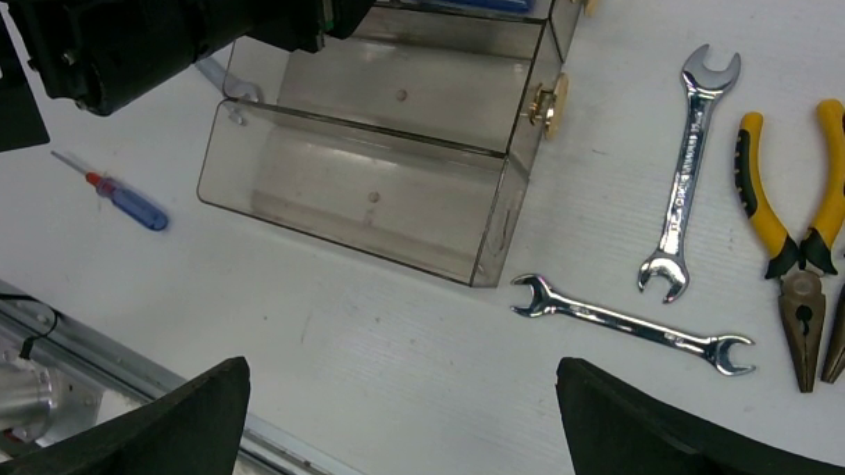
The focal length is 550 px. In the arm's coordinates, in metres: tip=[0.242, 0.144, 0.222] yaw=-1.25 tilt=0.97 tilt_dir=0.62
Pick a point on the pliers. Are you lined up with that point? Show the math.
Pliers: pixel (804, 302)
Where the gripper would land if it went straight down: (540, 340)
Offset right in the picture ≈ 0.146 m
Offset up in the picture ≈ 0.023 m
Picture right, in the arm's axes = (cos(yaw), sin(yaw)) = (cos(-1.25), sin(-1.25)) = (0.315, -0.949)
Picture up, in the arm's axes = (-sin(yaw), cos(yaw)) = (0.949, 0.315)
Move = offset right · picture right + offset up · picture up = 0.146 · (0.315, -0.949) + 0.023 · (0.949, 0.315) = (0.068, -0.131) m
Goal = tip + move = (0.242, 0.144) + (0.068, -0.131) = (0.310, 0.013) m
Distance to move = √(0.068² + (-0.131)²) = 0.148 m
Lined up (within 0.02 m)? 0.148 ≥ 0.02, so no
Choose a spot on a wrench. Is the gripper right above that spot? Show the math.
Wrench: pixel (708, 86)
Where the gripper would land if it went straight down: (540, 340)
Offset right in the picture ≈ 0.105 m
Offset up in the picture ≈ 0.154 m
Picture right, in the arm's axes = (cos(yaw), sin(yaw)) = (cos(-1.25), sin(-1.25)) = (0.315, -0.949)
Picture up, in the arm's axes = (-sin(yaw), cos(yaw)) = (0.949, 0.315)
Move = offset right · picture right + offset up · picture up = 0.105 · (0.315, -0.949) + 0.154 · (0.949, 0.315) = (0.179, -0.051) m
Goal = tip + move = (0.242, 0.144) + (0.179, -0.051) = (0.421, 0.093) m
Distance to move = √(0.179² + (-0.051)²) = 0.186 m
Lined up (within 0.02 m)? 0.186 ≥ 0.02, so no
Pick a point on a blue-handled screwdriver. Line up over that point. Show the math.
Blue-handled screwdriver: pixel (129, 202)
Where the gripper would land if it went straight down: (540, 340)
Offset right in the picture ≈ -0.361 m
Offset up in the picture ≈ 0.123 m
Picture right, in the arm's axes = (cos(yaw), sin(yaw)) = (cos(-1.25), sin(-1.25)) = (0.315, -0.949)
Picture up, in the arm's axes = (-sin(yaw), cos(yaw)) = (0.949, 0.315)
Move = offset right · picture right + offset up · picture up = -0.361 · (0.315, -0.949) + 0.123 · (0.949, 0.315) = (0.003, 0.381) m
Goal = tip + move = (0.242, 0.144) + (0.003, 0.381) = (0.245, 0.525) m
Distance to move = √(0.003² + 0.381²) = 0.381 m
Lined up before the move (within 0.02 m)? 0.381 ≥ 0.02, so no
